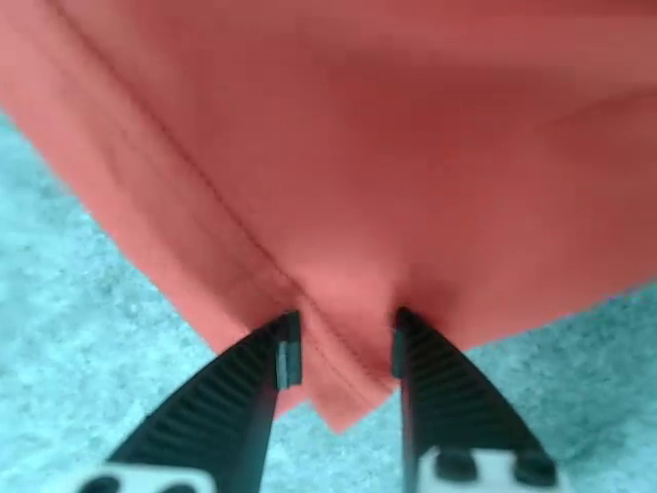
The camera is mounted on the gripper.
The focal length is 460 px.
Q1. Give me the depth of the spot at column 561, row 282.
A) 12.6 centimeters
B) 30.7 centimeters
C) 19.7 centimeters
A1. A

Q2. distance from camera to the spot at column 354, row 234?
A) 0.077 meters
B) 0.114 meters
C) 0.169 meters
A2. B

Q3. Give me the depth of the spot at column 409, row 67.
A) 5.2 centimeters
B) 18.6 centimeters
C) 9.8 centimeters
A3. C

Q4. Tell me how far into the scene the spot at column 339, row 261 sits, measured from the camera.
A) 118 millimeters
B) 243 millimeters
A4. A

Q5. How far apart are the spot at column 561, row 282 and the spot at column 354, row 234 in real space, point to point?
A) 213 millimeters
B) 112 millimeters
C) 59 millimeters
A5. C

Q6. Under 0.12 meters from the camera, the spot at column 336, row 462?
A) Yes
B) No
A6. B

